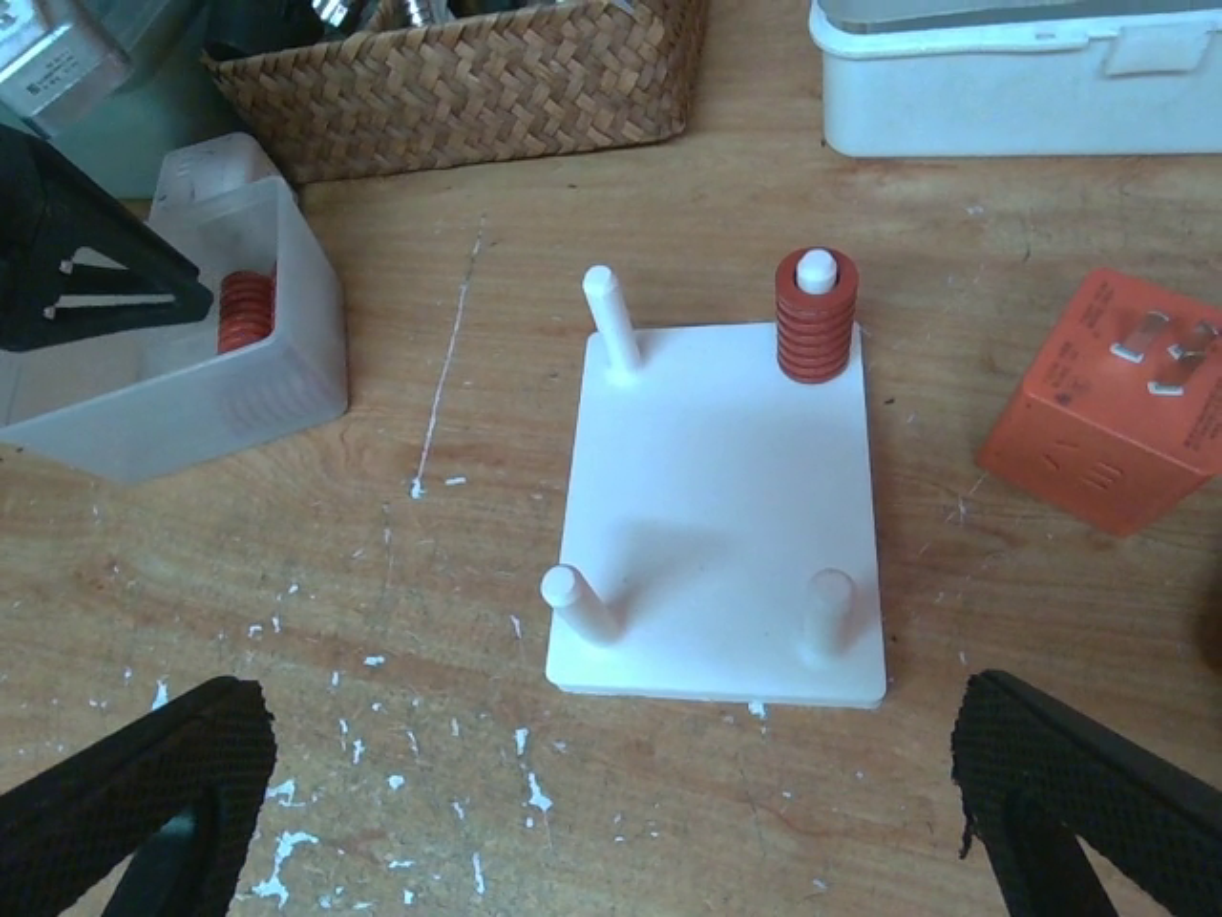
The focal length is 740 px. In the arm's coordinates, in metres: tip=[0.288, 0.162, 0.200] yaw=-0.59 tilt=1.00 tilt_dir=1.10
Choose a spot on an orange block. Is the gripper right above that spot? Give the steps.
Orange block: pixel (1110, 428)
Where the gripper would land: (721, 818)
Error right in the image ≈ 0.132 m
Error up in the image ≈ 0.103 m
Image right, in the arm's axes = (cos(yaw), sin(yaw)) = (cos(-0.59), sin(-0.59)) = (0.831, -0.556)
Image up, in the arm's axes = (-sin(yaw), cos(yaw)) = (0.556, 0.831)
Move = error right × image right + error up × image up = 0.132 × (0.831, -0.556) + 0.103 × (0.556, 0.831) = (0.167, 0.012) m
New position = tip + move = (0.288, 0.162) + (0.167, 0.012) = (0.455, 0.174) m
Distance to move = √(0.167² + 0.012²) = 0.167 m
Lined up (within 0.02 m)? 0.167 ≥ 0.02, so no
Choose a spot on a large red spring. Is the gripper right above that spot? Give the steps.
Large red spring: pixel (812, 319)
Where the gripper would land: (721, 818)
Error right in the image ≈ 0.048 m
Error up in the image ≈ 0.158 m
Image right, in the arm's axes = (cos(yaw), sin(yaw)) = (cos(-0.59), sin(-0.59)) = (0.831, -0.556)
Image up, in the arm's axes = (-sin(yaw), cos(yaw)) = (0.556, 0.831)
Move = error right × image right + error up × image up = 0.048 × (0.831, -0.556) + 0.158 × (0.556, 0.831) = (0.128, 0.105) m
New position = tip + move = (0.288, 0.162) + (0.128, 0.105) = (0.416, 0.267) m
Distance to move = √(0.128² + 0.105²) = 0.166 m
Lined up (within 0.02 m)? 0.166 ≥ 0.02, so no
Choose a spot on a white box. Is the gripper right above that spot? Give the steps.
White box: pixel (1110, 85)
Where the gripper would land: (721, 818)
Error right in the image ≈ 0.187 m
Error up in the image ≈ 0.274 m
Image right, in the arm's axes = (cos(yaw), sin(yaw)) = (cos(-0.59), sin(-0.59)) = (0.831, -0.556)
Image up, in the arm's axes = (-sin(yaw), cos(yaw)) = (0.556, 0.831)
Move = error right × image right + error up × image up = 0.187 × (0.831, -0.556) + 0.274 × (0.556, 0.831) = (0.308, 0.124) m
New position = tip + move = (0.288, 0.162) + (0.308, 0.124) = (0.596, 0.286) m
Distance to move = √(0.308² + 0.124²) = 0.332 m
Lined up (within 0.02 m)? 0.332 ≥ 0.02, so no
